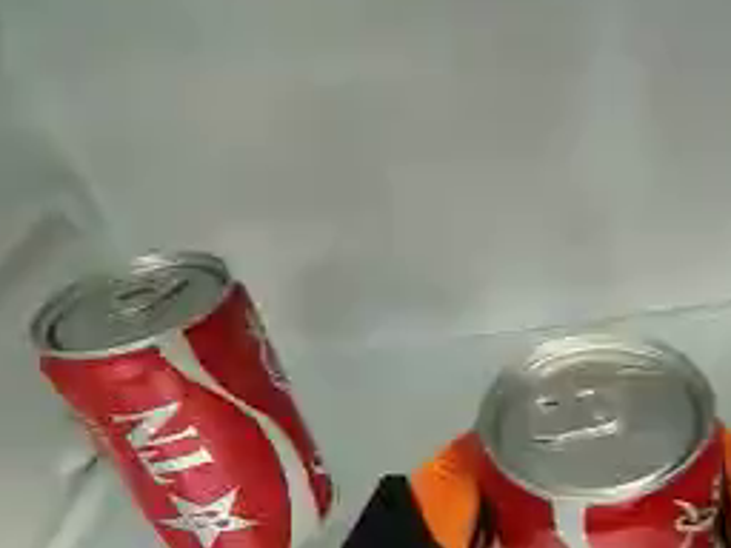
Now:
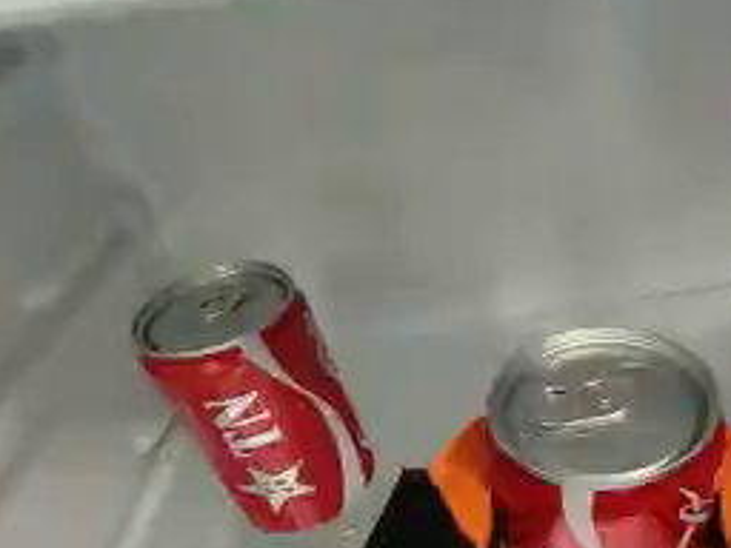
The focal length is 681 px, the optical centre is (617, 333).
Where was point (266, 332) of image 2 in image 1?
[193, 330]
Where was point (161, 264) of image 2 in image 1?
[106, 263]
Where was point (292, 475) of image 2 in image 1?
[226, 506]
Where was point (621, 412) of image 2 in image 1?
[615, 423]
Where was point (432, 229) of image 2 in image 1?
[414, 232]
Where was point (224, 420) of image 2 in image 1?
[140, 437]
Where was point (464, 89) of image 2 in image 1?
[450, 74]
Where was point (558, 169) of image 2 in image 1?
[554, 167]
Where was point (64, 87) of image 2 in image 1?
out of view
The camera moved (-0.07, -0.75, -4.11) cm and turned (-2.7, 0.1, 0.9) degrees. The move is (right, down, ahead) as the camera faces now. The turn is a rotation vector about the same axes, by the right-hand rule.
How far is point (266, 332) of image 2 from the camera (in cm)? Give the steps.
Match in image 1: (193, 330)
Lens distortion: small
Corrected for the turn = (193, 330) rotated by (2.7, -0.1, -0.9) degrees = (191, 305)
Parallax in x = 191 - 266 = -75 px
Pixels from centre = 191 - 617 = -426 px
Depth = (focal length * move right - pixels from centre * move ahead) / parallax = (681 * (-0.07) - (-426) * (-4.11)) / (-75) = (-47.67 - 1750.86) / (-75) = -1798.53 / (-75) = 24.0 cm
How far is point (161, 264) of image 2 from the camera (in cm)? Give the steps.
Match in image 1: (106, 263)
Lens distortion: small
Corrected for the turn = (106, 263) rotated by (2.7, -0.1, -0.9) degrees = (100, 238)
Parallax in x = 100 - 161 = -61 px
Pixels from centre = 100 - 617 = -517 px
Depth = (focal length * move right - pixels from centre * move ahead) / parallax = (681 * (-0.07) - (-517) * (-4.11)) / (-61) = (-47.67 - 2124.87) / (-61) = -2172.54 / (-61) = 35.6 cm
